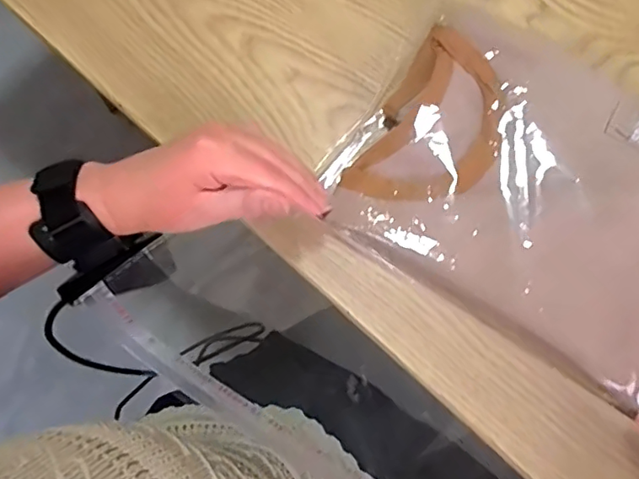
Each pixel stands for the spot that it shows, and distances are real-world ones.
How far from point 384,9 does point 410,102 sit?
3.99 inches

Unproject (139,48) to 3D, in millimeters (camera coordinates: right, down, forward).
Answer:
(-148, -159, 448)

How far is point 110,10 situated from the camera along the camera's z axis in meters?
0.457

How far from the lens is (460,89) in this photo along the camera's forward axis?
1.221 feet

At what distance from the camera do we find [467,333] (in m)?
0.338

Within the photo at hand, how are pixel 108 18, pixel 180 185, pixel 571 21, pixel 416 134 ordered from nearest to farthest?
1. pixel 180 185
2. pixel 416 134
3. pixel 571 21
4. pixel 108 18

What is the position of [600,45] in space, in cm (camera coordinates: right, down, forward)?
(22.5, -15.5, 39.6)

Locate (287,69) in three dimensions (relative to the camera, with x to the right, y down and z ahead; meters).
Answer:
(-0.024, -0.135, 0.418)

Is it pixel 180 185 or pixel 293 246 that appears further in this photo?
pixel 293 246

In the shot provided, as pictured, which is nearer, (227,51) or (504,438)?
(504,438)

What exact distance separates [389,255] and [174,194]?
5.62 inches

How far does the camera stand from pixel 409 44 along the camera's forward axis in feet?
1.340

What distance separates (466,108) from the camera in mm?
368

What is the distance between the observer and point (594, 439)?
0.321 meters

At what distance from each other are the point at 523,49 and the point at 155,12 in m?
0.308

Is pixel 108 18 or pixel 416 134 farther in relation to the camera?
pixel 108 18

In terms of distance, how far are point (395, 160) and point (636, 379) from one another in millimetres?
202

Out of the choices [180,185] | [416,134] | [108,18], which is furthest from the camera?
[108,18]

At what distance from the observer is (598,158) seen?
33.7 centimetres

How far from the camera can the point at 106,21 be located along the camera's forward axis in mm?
456

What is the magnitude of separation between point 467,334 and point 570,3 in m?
0.288

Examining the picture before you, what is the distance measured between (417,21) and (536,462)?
33.0 centimetres

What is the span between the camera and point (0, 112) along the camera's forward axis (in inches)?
56.82
